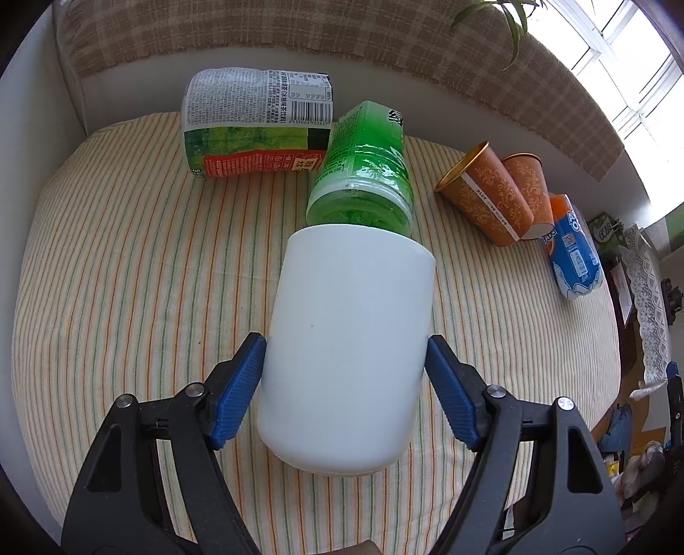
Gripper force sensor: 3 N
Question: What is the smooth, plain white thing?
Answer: A rounded white container

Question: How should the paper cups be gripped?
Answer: Squeeze them gently, since paper cups crush easily.

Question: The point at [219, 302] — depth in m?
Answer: 0.160 m

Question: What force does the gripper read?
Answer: The gripper force sensor reads 3 N.

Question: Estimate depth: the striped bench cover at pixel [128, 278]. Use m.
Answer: 0.150 m

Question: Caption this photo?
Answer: A two-fingered gripper reaches over a striped cloth scattered with containers and cups.

